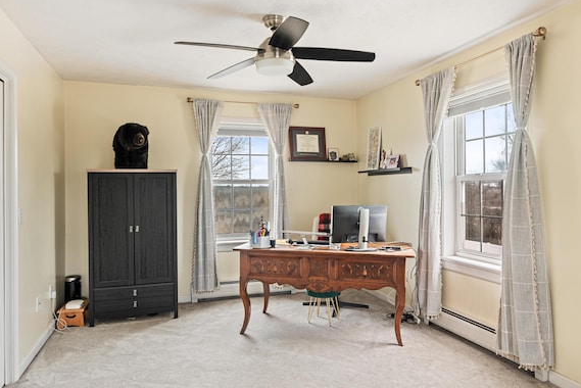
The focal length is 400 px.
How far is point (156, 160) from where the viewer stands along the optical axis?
469 cm

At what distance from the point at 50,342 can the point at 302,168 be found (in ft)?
10.9

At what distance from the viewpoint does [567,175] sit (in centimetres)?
260

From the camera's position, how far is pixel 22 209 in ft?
9.98

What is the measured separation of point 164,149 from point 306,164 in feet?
5.94

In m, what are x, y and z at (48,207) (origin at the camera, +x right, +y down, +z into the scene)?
(-2.27, 0.13, 3.74)

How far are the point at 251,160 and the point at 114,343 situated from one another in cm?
262

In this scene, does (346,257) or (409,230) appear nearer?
(346,257)

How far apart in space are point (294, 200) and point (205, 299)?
1.66 m

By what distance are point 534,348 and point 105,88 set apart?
4.73 metres

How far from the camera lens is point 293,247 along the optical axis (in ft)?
12.1

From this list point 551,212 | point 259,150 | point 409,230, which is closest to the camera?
point 551,212

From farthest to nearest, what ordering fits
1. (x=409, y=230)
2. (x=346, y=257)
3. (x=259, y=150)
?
1. (x=259, y=150)
2. (x=409, y=230)
3. (x=346, y=257)

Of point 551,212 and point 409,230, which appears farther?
point 409,230

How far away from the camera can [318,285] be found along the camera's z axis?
350 cm

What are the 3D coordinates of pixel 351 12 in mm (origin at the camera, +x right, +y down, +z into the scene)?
(422, -1249, 2722)

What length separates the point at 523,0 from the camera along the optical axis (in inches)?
99.8

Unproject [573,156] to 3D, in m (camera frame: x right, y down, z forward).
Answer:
(1.83, -0.24, 2.56)

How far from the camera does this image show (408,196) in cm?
434

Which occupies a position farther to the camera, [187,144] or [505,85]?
[187,144]

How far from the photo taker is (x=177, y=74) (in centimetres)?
415

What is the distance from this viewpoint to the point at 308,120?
5.29 meters

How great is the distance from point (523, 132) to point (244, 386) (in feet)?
8.58
